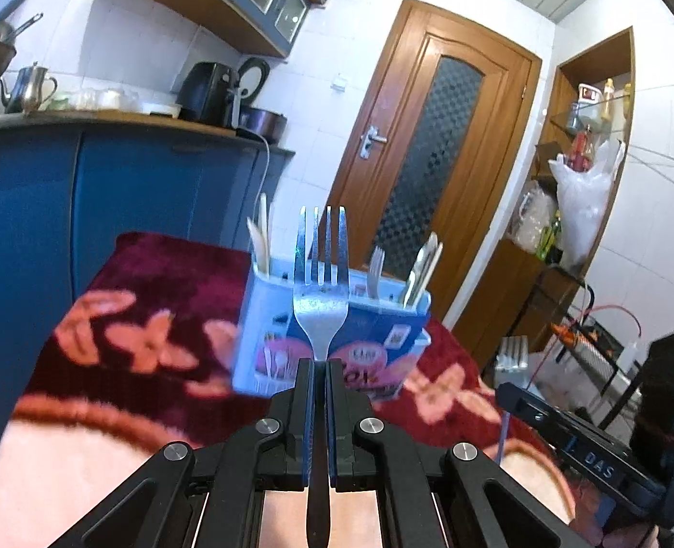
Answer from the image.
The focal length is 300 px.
(1) what is distance between the point at (534,255) and the point at (530,405)
Report lengths in meters.
Solution: 1.13
(2) What distance is the point at (338,99) from the camera at (meters)?
Solution: 1.39
(3) Quick one: depth of the point at (534,255) (meters)?
Solution: 1.03
(4) How long would a straight line from the point at (495,268) to the point at (353,191) be (meters)?
Solution: 0.82
(5) Which sits closer to the camera, the point at (364,225) or the point at (220,454), in this frame?
Solution: point at (220,454)
